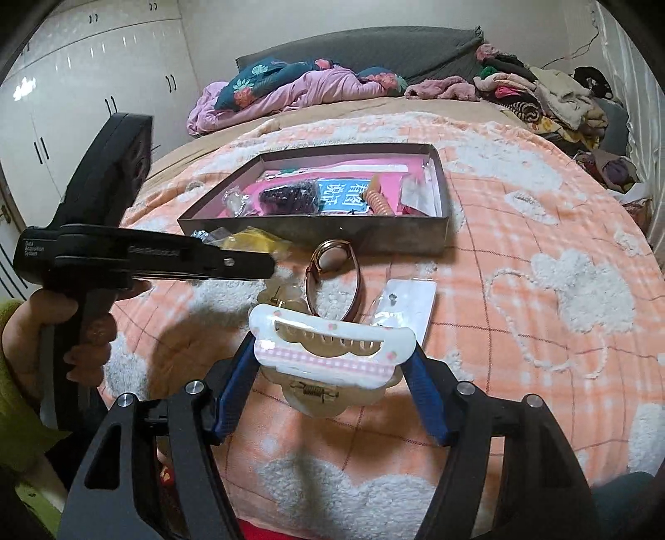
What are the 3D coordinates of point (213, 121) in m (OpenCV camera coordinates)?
(-0.777, -1.009, 1.343)

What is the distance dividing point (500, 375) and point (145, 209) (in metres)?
0.662

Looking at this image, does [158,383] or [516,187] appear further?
[516,187]

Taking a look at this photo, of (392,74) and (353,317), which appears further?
(392,74)

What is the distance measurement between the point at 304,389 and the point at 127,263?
0.101 meters

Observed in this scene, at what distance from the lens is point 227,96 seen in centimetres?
122.7

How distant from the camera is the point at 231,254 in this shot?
154 millimetres

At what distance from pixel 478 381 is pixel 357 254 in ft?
0.490

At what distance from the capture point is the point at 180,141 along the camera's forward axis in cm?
212.5

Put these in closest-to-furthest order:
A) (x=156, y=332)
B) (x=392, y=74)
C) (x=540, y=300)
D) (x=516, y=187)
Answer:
(x=540, y=300) → (x=156, y=332) → (x=516, y=187) → (x=392, y=74)

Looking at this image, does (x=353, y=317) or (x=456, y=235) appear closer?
(x=353, y=317)

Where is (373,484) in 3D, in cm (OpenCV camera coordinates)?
(2.4, 12.0, 10.6)

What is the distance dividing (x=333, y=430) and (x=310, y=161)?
1.310 ft

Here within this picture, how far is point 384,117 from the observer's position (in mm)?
679

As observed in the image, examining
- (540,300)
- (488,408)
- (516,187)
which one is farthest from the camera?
(516,187)

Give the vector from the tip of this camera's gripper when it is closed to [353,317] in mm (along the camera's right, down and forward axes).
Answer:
(16, -4, 56)

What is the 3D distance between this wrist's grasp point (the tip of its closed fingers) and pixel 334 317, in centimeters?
6.1

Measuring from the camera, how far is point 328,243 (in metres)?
0.216

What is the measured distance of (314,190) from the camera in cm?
28.3

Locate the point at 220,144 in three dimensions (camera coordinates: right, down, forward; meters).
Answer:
(-0.475, -0.558, 0.931)

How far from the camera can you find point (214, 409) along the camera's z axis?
67 mm

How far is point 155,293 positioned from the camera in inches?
9.62

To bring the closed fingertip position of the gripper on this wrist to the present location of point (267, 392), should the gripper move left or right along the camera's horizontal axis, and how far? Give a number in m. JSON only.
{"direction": "left", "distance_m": 0.043}

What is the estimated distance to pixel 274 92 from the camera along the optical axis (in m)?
1.274

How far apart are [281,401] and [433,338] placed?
4.25 inches

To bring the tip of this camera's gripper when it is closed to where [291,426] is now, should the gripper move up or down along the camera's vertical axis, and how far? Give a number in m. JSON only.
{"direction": "down", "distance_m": 0.058}

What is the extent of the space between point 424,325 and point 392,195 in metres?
0.187
